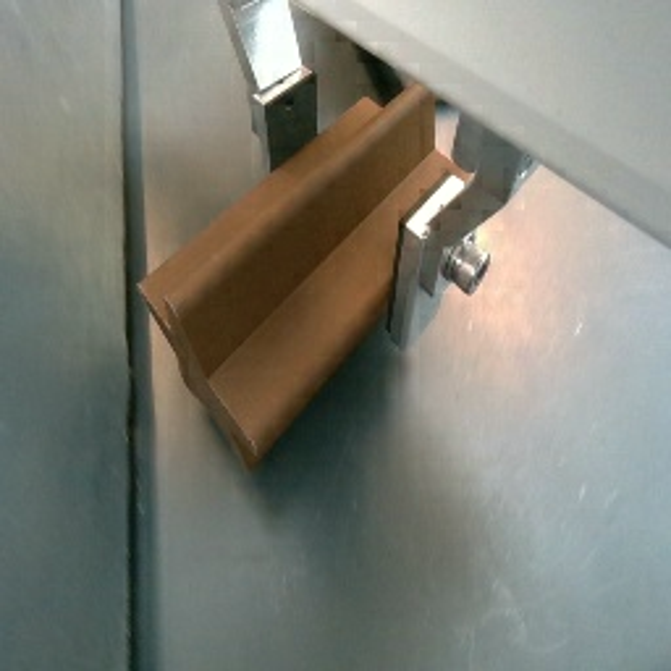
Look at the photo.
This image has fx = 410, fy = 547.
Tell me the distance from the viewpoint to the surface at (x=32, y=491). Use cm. I'd estimate 10.6 centimetres.
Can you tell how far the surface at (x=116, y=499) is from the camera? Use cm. Estimated at 12.1 centimetres.
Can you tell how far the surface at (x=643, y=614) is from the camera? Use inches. It's about 4.8 inches away.
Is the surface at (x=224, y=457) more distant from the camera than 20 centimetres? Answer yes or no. No
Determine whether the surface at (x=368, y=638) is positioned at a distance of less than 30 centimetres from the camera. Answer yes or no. Yes
